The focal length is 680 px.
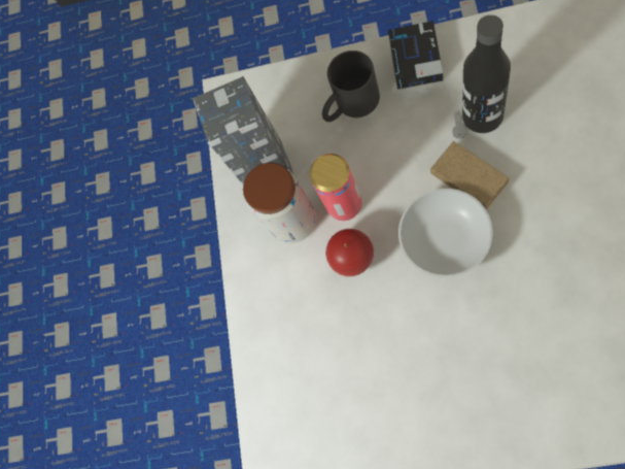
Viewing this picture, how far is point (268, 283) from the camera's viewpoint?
1001 mm

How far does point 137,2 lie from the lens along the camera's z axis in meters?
2.363

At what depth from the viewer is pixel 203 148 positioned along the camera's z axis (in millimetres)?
2147

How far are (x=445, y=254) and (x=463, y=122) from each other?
0.670ft

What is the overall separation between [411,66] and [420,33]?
57 millimetres

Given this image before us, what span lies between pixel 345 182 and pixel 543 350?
13.42 inches

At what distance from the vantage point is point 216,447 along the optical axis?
187.4cm

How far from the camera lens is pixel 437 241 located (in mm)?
965

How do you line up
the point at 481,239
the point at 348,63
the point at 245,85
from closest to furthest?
the point at 245,85
the point at 481,239
the point at 348,63

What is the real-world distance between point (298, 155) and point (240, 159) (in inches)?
5.99

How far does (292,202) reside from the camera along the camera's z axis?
0.890 meters

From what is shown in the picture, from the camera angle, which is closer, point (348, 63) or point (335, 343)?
point (335, 343)

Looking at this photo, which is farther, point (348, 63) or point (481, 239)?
point (348, 63)

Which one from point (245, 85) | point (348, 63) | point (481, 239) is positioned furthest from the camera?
point (348, 63)

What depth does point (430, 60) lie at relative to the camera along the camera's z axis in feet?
3.345

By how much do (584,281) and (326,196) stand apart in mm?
363

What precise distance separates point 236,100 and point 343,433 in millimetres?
460

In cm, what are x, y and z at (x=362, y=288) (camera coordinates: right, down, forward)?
(7.2, 7.6, 97.1)

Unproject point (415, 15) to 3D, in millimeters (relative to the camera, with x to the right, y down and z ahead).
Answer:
(321, -682, 2132)

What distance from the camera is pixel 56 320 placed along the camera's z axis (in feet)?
6.823

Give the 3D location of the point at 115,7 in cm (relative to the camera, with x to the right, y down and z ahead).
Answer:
(-68.3, -78.6, 237.5)

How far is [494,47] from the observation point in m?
0.812
